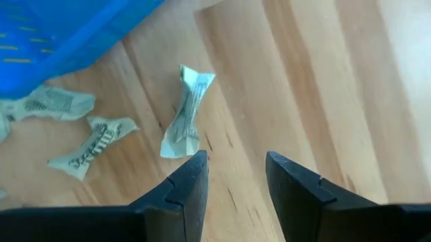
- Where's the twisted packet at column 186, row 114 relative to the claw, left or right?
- left
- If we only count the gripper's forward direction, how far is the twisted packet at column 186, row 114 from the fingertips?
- 3.2 cm
